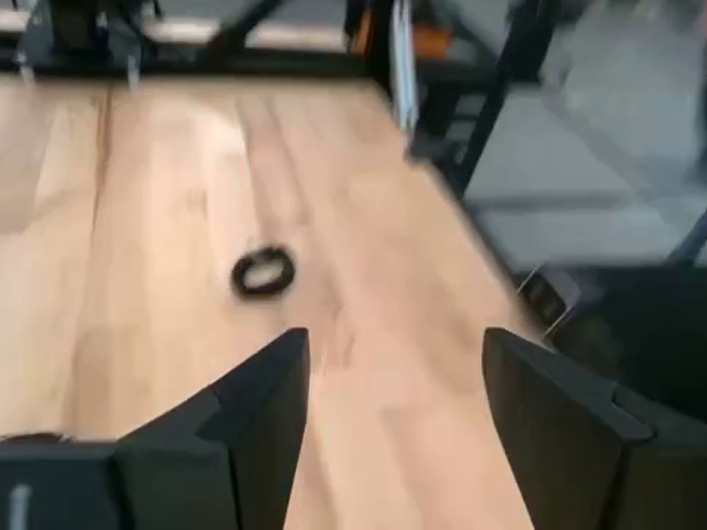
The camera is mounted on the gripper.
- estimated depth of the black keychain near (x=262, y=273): 379 mm.
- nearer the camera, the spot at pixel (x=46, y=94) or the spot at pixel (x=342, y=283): The spot at pixel (x=342, y=283).
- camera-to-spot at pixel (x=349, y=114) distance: 598 mm.
